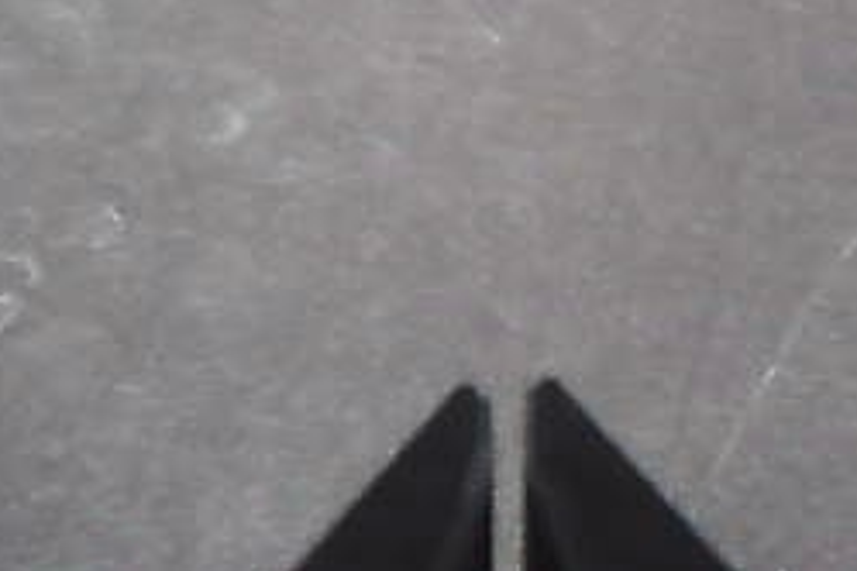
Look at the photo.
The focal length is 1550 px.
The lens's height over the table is 21 cm.
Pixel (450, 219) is 0 cm above the table.
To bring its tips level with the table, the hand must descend 11 cm.
